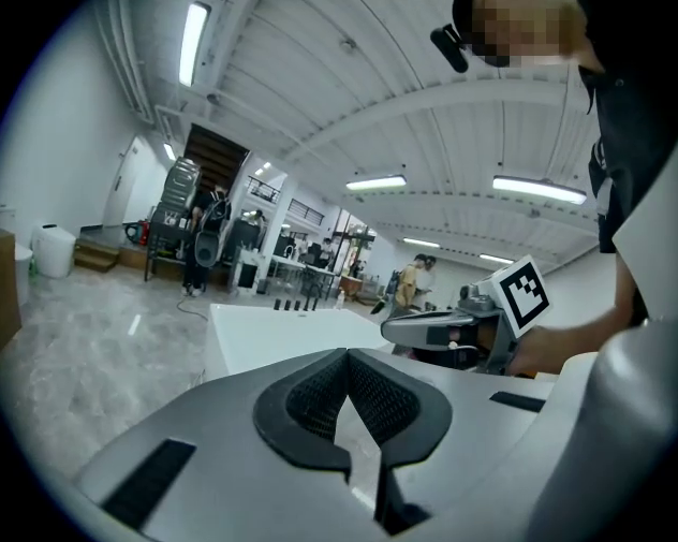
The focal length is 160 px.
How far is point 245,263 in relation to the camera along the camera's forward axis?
101.41 inches

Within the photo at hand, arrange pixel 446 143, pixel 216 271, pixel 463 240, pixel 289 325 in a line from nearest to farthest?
pixel 289 325, pixel 446 143, pixel 216 271, pixel 463 240

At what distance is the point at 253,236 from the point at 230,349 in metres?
3.10

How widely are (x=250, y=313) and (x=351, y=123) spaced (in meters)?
2.29

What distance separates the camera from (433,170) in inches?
80.53

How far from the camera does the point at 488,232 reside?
2.94m

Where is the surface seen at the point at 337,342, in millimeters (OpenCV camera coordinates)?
(-13, 497, 1072)

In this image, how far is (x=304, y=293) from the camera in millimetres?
4119

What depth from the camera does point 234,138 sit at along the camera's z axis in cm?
218.1

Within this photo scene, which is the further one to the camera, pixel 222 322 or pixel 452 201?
pixel 452 201

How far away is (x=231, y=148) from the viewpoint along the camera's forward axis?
102.08 inches

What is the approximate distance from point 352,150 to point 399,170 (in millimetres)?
862

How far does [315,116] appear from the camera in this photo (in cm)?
174.9

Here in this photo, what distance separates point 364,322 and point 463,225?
3562mm

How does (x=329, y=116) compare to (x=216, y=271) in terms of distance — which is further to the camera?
(x=216, y=271)

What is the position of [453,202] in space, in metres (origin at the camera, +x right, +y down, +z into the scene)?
(2.031, -1.223, 2.397)

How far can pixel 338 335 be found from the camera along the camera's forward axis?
1.19 m

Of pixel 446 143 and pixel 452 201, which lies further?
pixel 452 201

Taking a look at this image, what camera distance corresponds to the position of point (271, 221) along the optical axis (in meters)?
3.16

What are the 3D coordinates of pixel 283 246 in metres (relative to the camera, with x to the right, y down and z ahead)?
(-1.270, -0.565, 3.618)

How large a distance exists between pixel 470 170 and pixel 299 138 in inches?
109.39

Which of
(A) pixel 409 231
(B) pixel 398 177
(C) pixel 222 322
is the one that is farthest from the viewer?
(A) pixel 409 231

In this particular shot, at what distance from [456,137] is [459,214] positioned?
2.01 m
